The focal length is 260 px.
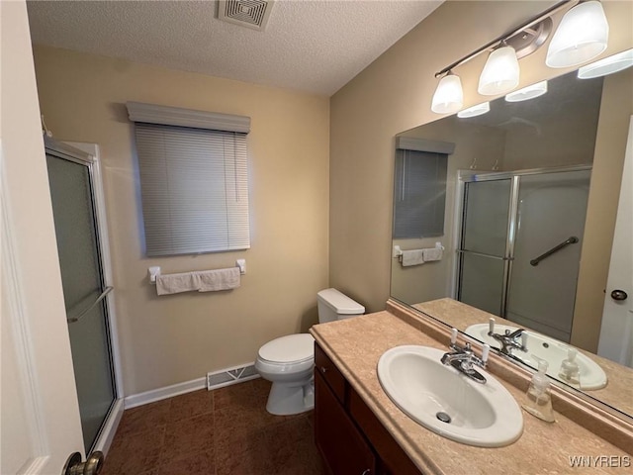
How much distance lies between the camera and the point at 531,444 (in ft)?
2.24

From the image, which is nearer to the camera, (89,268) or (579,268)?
(579,268)

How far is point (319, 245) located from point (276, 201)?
1.82ft

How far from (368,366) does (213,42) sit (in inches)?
73.0

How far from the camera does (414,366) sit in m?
1.07

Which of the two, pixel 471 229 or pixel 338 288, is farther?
pixel 338 288

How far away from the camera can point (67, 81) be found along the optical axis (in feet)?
4.96

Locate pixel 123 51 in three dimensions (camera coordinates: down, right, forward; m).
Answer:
(-1.11, -1.15, 1.53)

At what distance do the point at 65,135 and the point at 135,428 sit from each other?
190cm

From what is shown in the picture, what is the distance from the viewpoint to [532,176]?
0.93 m

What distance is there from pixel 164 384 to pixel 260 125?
2.09 meters

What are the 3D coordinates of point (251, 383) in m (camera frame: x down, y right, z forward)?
(1.21, -0.54, 2.12)

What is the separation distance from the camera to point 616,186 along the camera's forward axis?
743mm

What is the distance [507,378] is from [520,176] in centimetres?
74

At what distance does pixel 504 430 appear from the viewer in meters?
0.70

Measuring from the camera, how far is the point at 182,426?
1.70 m

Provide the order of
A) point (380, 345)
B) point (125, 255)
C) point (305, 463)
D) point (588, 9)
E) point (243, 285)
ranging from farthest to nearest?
point (243, 285) > point (125, 255) > point (305, 463) > point (380, 345) > point (588, 9)

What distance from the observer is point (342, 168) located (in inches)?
79.8

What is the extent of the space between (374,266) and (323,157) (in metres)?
1.04

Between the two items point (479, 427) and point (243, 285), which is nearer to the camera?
point (479, 427)

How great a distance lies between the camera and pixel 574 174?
2.70 ft

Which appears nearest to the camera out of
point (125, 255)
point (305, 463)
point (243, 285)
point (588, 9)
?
point (588, 9)

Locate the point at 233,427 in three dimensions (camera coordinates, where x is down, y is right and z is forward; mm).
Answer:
(1249, -544, 1689)
